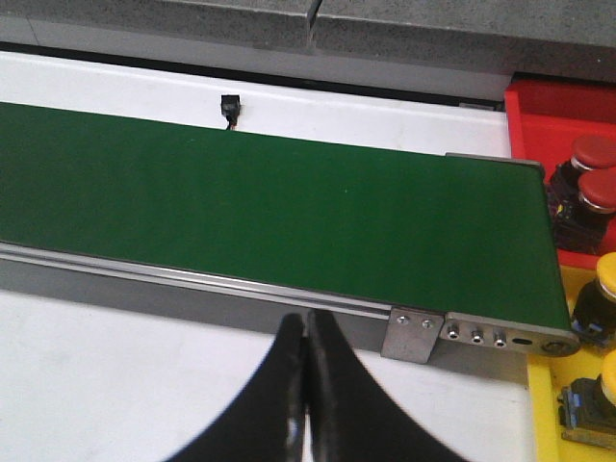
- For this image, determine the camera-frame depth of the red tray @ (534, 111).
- ~0.526 meters.
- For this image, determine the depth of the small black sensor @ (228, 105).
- ~0.528 meters.
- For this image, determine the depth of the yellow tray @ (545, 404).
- ~0.298 meters.
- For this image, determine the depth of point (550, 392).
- ~0.302 meters.
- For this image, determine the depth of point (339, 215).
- ~0.350 meters.
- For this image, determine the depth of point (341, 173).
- ~0.378 meters.
